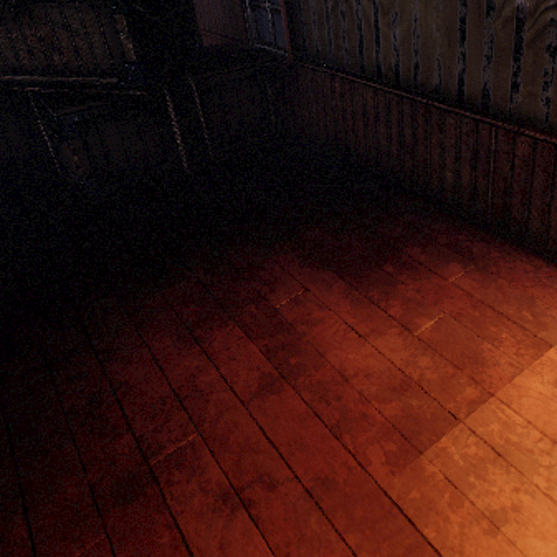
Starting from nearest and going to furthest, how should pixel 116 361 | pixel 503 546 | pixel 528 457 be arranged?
pixel 503 546 → pixel 528 457 → pixel 116 361

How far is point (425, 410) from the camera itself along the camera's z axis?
261 cm

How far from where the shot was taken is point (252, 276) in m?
3.71

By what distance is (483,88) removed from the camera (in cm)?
320

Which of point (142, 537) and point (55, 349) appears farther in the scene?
point (55, 349)

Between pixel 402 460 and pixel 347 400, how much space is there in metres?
0.42

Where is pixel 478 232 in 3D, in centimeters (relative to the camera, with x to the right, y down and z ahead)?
(147, -34, 368)

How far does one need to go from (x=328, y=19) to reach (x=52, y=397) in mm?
3483

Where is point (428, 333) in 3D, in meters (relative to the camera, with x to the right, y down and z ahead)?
(0.87, 0.30, 3.00)

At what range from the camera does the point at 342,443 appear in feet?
8.43

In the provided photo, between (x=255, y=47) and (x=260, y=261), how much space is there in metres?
2.99

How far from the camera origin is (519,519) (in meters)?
2.14

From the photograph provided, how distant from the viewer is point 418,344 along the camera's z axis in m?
2.95

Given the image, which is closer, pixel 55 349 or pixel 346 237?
pixel 55 349

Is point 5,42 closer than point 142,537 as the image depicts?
No

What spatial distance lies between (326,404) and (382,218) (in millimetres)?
1759

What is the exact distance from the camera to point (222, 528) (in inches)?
93.3

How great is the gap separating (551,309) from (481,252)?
0.68 meters

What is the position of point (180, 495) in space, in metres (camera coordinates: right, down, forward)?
(-0.39, 0.91, 2.53)

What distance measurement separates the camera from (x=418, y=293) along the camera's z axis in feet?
10.8

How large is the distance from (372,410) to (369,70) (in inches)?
110

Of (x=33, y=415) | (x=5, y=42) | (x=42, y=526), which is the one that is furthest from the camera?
(x=5, y=42)

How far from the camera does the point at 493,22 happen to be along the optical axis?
2.90 metres
